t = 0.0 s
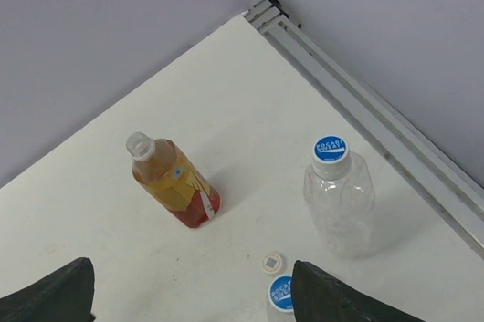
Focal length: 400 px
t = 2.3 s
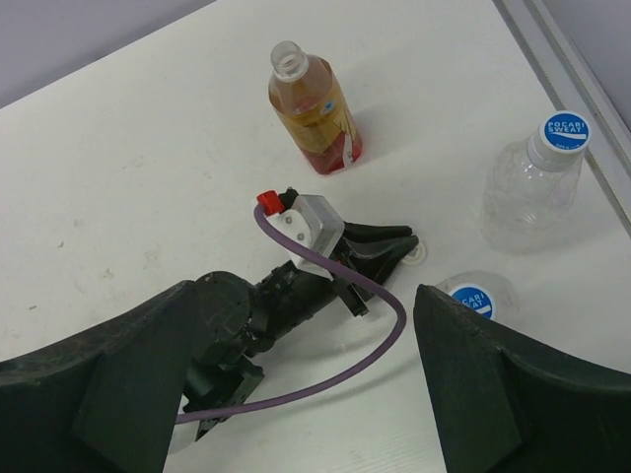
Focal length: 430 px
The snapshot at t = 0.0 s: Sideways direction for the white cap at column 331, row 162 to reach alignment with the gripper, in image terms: left.
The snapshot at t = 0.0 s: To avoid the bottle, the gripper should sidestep right.
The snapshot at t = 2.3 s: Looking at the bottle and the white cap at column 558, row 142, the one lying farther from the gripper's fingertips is the bottle.
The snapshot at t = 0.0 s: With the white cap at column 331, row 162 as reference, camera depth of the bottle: farther.
